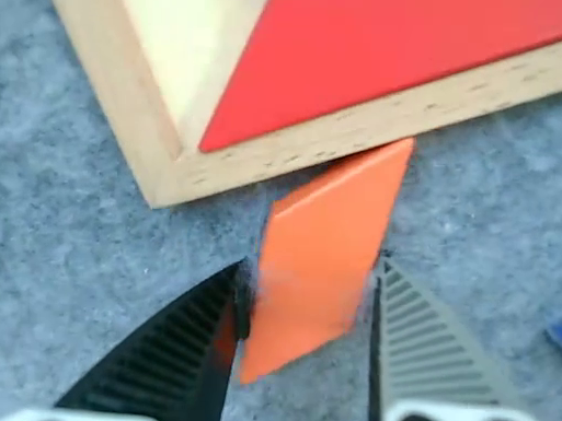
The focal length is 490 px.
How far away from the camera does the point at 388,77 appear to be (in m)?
0.094

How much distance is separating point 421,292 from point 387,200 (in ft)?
0.072

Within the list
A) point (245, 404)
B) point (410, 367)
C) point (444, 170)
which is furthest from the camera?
point (245, 404)

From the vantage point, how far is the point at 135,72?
3.80 inches

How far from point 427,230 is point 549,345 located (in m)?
0.048

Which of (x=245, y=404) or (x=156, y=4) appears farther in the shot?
(x=245, y=404)

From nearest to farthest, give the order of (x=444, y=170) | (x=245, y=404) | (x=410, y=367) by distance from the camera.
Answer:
1. (x=410, y=367)
2. (x=444, y=170)
3. (x=245, y=404)

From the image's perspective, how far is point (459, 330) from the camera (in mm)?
98

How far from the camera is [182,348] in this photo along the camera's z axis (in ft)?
0.323

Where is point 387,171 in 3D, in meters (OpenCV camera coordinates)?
(0.022, -0.008, 0.103)

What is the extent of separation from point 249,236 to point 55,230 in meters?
0.047

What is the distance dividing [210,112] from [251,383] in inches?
3.05

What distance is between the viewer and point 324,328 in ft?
0.392

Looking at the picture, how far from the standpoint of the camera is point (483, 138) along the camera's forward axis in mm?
108

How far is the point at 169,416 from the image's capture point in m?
0.082

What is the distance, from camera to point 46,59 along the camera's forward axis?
0.102m

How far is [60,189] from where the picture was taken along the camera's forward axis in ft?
0.375

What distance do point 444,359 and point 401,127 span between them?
4.5cm

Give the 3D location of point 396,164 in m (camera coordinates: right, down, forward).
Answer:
(0.024, -0.010, 0.103)

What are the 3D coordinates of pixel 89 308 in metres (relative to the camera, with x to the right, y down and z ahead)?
(-0.049, 0.025, 0.128)

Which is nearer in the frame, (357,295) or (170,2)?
(170,2)

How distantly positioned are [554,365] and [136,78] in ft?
0.415

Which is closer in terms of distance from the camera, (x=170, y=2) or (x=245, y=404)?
(x=170, y=2)
